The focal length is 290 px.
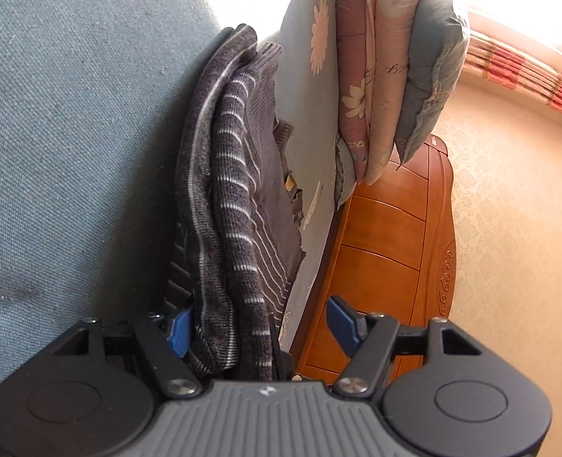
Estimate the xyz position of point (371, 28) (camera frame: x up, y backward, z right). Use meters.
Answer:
(0.470, -0.542, 0.219)

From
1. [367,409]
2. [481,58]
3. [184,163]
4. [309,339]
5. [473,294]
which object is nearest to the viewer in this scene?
[367,409]

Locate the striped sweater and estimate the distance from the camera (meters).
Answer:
(239,211), 0.131 meters

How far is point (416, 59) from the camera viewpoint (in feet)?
1.887

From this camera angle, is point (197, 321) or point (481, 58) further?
point (481, 58)

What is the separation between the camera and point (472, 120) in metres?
1.671

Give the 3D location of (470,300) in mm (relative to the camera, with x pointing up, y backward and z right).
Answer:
(-362, -1227, 975)

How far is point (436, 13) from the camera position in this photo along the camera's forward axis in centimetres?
42.3

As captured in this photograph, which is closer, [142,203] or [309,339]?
[142,203]

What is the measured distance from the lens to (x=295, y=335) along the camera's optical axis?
1088mm

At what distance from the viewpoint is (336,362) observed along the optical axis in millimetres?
1041

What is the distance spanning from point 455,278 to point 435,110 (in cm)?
89.5

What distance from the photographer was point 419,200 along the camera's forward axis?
1357 mm

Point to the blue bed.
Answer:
[56,144]

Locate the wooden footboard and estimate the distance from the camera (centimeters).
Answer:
[380,262], 120.9 centimeters

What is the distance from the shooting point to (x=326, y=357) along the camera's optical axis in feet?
3.446

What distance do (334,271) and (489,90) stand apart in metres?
2.132

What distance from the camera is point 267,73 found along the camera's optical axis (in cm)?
19.0

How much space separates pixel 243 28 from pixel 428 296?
4.356 ft

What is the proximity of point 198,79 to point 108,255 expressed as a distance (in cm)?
11.6

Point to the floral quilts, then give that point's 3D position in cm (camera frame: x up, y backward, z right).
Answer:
[360, 86], at (39.7, -72.4, 22.6)
